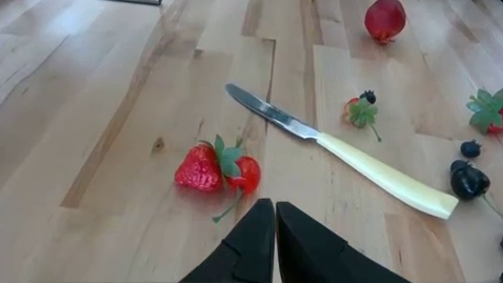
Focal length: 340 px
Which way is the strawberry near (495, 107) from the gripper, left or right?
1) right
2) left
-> 1
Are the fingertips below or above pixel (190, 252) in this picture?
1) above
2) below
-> 1
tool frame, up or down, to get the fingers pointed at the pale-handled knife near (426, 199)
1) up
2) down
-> 2
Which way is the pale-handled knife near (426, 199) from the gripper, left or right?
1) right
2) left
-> 1
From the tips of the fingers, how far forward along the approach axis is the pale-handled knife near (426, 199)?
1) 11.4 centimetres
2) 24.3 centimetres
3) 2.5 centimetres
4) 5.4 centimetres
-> 1
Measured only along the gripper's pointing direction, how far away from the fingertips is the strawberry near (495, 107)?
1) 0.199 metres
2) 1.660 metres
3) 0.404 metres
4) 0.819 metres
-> 1
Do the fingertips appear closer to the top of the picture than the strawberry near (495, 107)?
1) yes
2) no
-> 2
